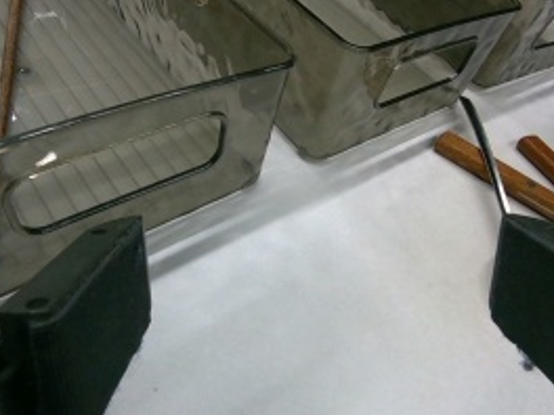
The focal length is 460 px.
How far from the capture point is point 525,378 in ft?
0.665

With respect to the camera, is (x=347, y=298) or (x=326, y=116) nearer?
(x=347, y=298)

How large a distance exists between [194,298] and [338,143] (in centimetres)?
12.1

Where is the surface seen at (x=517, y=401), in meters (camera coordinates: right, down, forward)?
(0.105, 0.084, 0.195)

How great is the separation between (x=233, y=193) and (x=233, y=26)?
0.266 feet

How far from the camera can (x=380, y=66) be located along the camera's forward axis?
0.222 meters

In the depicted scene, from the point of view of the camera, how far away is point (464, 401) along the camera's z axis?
190 millimetres

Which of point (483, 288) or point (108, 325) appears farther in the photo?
point (483, 288)

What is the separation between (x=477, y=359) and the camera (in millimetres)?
204

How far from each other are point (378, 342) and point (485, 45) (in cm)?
20.5

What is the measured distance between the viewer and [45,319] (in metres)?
0.062

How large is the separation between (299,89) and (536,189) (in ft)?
0.512

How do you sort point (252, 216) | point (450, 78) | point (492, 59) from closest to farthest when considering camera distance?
1. point (252, 216)
2. point (450, 78)
3. point (492, 59)

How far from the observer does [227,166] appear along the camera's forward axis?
0.694 ft

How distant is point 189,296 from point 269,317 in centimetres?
3.5

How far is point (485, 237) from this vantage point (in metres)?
0.254

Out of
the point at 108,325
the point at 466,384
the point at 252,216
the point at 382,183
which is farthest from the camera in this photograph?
the point at 382,183

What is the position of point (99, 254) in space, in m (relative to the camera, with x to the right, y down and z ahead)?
(-0.031, 0.008, 0.079)

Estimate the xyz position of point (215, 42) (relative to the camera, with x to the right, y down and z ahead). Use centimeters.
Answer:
(-3.1, -8.3, 23.0)

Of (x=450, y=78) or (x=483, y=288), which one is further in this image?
(x=450, y=78)

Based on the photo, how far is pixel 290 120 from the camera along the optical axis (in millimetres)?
259

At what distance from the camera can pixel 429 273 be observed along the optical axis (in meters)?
0.229
